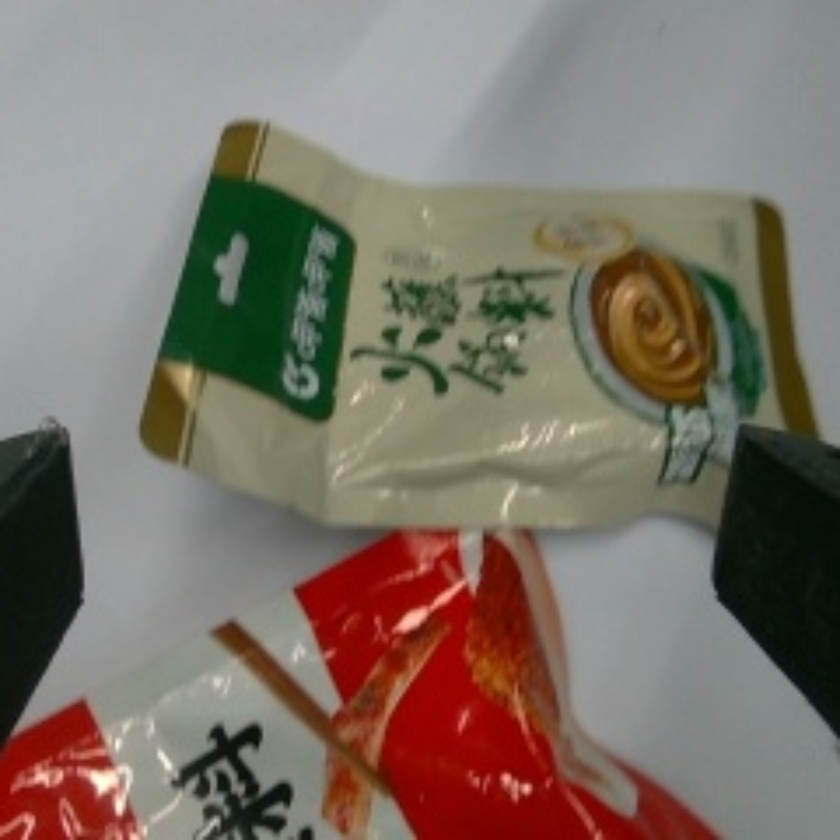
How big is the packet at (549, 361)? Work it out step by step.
True span ≈ 17.4 cm
Edges: (173, 305), (806, 400)
Span in pixels = √((806 − 173)² + (400 − 305)²) = 640 px
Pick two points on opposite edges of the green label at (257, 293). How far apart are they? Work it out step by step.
True span ≈ 4.9 cm
Edges: (182, 273), (344, 317)
Span in pixels = √((344 − 182)² + (317 − 273)²) = 168 px
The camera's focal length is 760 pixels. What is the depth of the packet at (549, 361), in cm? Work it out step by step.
Distance = focal length × true span ÷ span in pixels = 760 × 17.4 ÷ 640 = 20.7 cm
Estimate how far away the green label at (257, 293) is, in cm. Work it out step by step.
Distance = focal length × true span ÷ span in pixels = 760 × 4.9 ÷ 168 = 22.2 cm
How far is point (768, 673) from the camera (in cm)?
18.3
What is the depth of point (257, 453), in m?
0.18
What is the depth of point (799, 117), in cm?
25.2
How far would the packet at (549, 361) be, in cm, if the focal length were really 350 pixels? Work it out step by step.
Distance = focal length × true span ÷ span in pixels = 350 × 17.4 ÷ 640 = 9.5 cm
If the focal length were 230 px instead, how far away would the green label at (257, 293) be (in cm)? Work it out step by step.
Distance = focal length × true span ÷ span in pixels = 230 × 4.9 ÷ 168 = 6.7 cm
